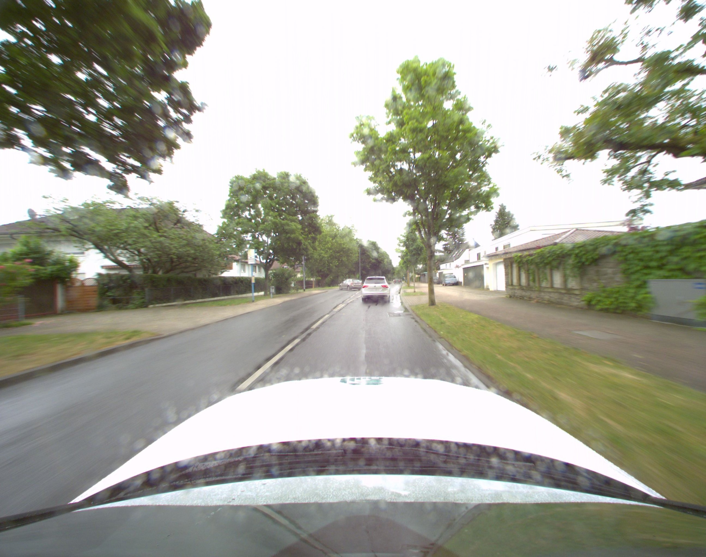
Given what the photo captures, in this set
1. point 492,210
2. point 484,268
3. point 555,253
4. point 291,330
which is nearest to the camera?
point 291,330

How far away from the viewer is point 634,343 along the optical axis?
4546 mm

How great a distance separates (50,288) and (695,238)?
26120 millimetres

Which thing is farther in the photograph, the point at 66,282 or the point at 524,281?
the point at 66,282

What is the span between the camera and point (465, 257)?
66.9 meters

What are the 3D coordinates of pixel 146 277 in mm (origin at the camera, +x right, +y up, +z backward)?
(-12326, -52, -15375)

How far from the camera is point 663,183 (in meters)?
9.64

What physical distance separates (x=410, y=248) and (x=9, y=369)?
73.5 feet

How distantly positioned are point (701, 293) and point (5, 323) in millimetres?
19529

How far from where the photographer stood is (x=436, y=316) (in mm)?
9377

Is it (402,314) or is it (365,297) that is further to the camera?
(365,297)

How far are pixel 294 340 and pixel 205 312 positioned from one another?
7.50 meters

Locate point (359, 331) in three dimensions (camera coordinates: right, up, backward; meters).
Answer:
(0.05, -1.53, -7.47)

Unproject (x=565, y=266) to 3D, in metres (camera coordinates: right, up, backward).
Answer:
(7.43, 0.36, -9.47)

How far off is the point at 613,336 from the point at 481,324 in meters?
2.71

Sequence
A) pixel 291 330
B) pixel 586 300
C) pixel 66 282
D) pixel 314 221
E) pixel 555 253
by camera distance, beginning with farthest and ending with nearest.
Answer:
pixel 314 221 > pixel 66 282 > pixel 555 253 > pixel 586 300 > pixel 291 330

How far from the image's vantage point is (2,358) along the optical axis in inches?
197

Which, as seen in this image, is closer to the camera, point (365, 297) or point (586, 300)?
point (586, 300)

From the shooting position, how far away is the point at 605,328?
566 cm

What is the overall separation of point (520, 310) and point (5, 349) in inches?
534

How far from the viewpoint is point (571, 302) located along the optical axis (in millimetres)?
9317

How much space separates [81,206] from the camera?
14467 millimetres

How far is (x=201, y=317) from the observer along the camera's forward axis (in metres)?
10.2
